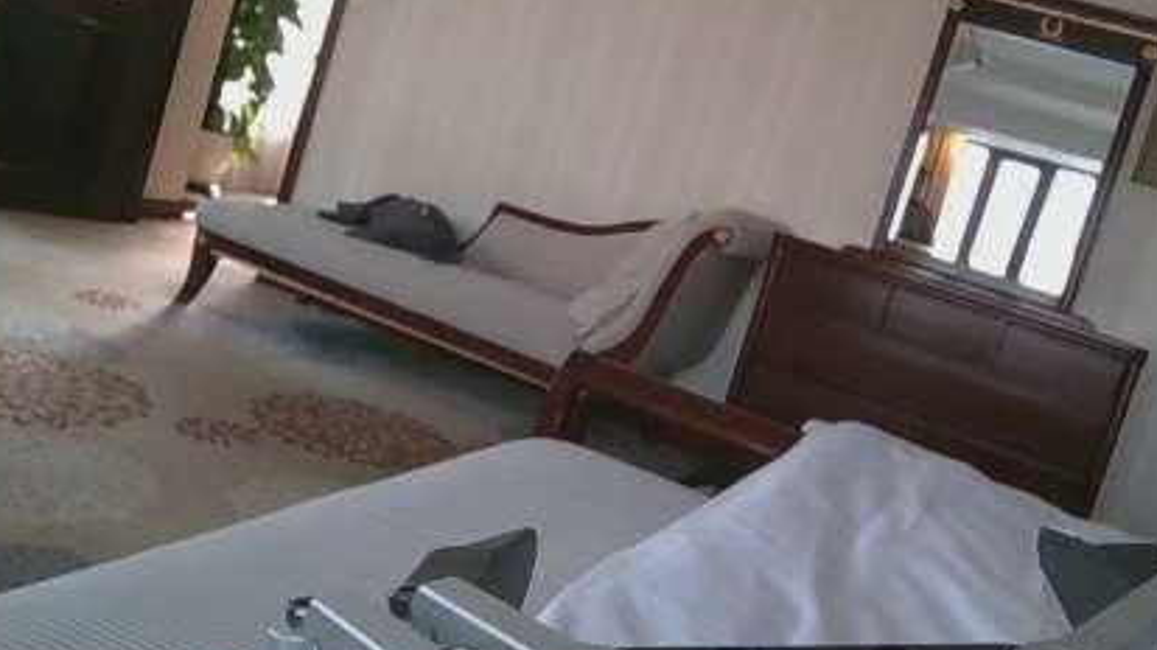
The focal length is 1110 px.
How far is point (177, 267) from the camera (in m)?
4.194
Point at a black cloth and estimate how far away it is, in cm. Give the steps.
Pixel: (393, 219)
Edges: (337, 204), (458, 240)
Size in pixels = sqrt((458 - 337)^2 + (240 - 204)^2) = 126 px
Actual size: about 46.2 cm
Distance = focal length * actual size / size in pixels = 1110 * 46.2 / 126 = 407.0 cm
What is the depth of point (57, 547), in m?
1.901
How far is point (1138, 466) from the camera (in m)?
3.524
